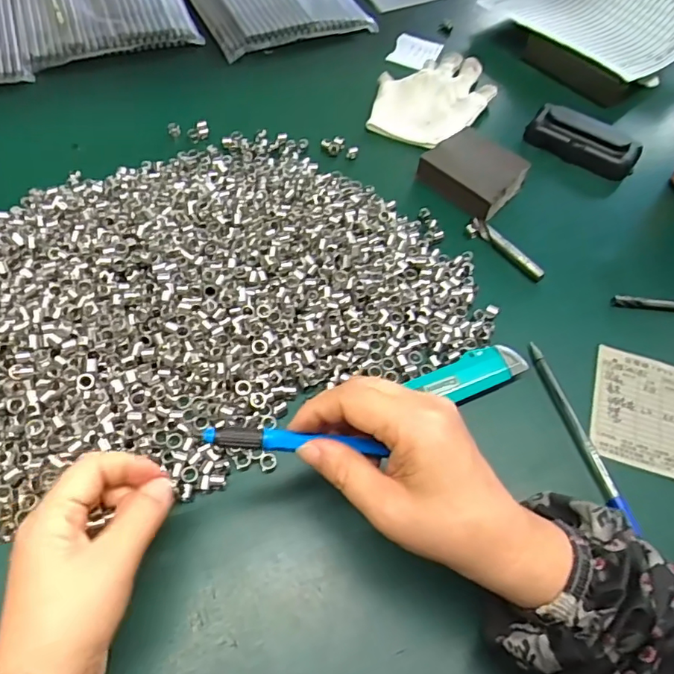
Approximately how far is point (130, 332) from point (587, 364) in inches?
13.20

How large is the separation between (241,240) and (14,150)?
256 millimetres

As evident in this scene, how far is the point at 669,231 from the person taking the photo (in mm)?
471

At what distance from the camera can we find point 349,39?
24.60 inches

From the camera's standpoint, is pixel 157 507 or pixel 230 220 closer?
pixel 157 507

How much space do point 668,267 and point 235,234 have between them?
362mm

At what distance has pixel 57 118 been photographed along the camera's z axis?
516mm

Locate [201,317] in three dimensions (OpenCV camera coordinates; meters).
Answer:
(-0.098, -0.014, 0.376)

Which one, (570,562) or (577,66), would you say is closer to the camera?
(570,562)

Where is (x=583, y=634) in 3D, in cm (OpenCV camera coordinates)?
(10.5, 12.7, 22.3)

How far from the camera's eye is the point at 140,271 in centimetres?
38.6

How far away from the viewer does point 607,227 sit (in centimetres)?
47.9

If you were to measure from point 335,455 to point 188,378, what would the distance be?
0.502ft

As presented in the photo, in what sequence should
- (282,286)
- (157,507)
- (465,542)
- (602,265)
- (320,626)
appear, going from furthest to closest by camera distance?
(602,265) > (282,286) > (320,626) > (157,507) > (465,542)

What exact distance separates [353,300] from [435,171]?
0.550ft

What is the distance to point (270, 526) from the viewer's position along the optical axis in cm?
31.8

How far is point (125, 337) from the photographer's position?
1.170ft

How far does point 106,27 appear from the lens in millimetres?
577

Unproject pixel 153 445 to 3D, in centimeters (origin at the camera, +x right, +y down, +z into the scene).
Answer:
(-11.6, 6.9, 32.9)

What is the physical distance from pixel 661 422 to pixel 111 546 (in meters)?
0.36

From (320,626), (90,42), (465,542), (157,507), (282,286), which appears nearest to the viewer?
(465,542)

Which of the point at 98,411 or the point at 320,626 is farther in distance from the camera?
the point at 98,411

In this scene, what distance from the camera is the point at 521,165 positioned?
0.47m
